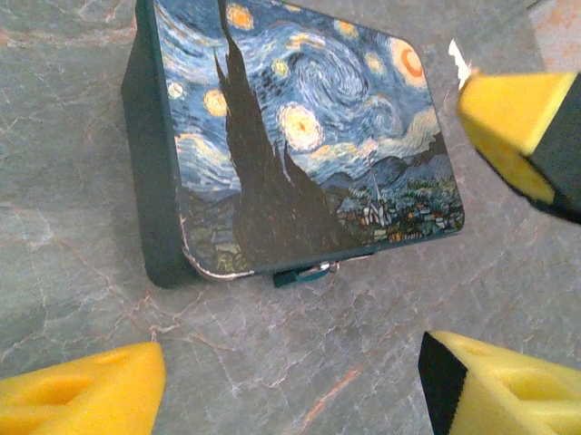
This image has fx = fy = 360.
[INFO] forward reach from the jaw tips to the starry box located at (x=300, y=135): 9 cm
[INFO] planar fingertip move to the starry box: right: 0 cm; up: 4 cm
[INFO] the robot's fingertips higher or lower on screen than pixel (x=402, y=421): higher
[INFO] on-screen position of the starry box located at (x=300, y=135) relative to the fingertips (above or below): above
